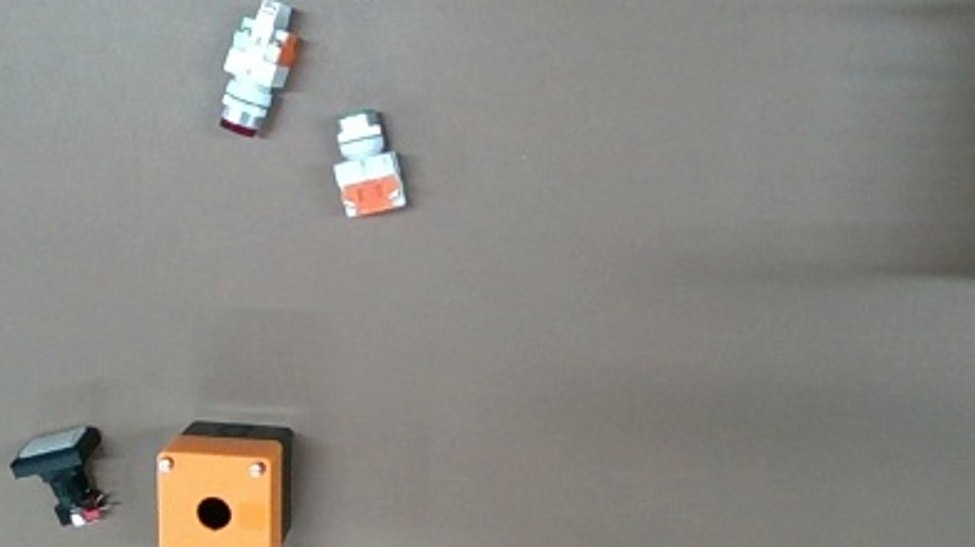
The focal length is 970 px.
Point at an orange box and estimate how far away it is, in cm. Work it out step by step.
Pixel: (222, 471)
Edge pixels: (156, 494), (290, 499)
Size in pixels = √((290 − 156)² + (499 − 494)²) = 134 px
Real size ≈ 8.3 cm
Distance from the camera = focal length × real size ÷ size in pixels = 970 × 8.3 ÷ 134 = 60.1 cm
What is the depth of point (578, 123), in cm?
60.9
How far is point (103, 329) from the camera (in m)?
0.646
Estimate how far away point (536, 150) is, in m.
0.614
